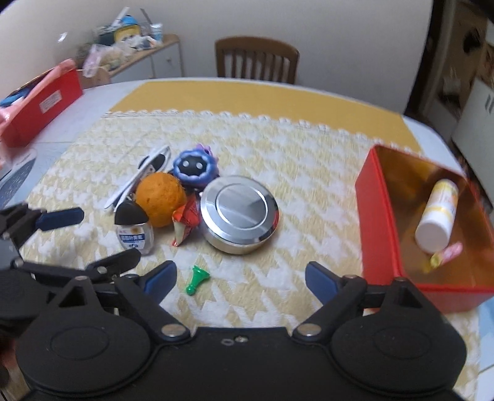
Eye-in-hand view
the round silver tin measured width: 71 mm.
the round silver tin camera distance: 204 mm.
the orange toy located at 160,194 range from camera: 199 mm.
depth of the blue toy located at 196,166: 232 mm.
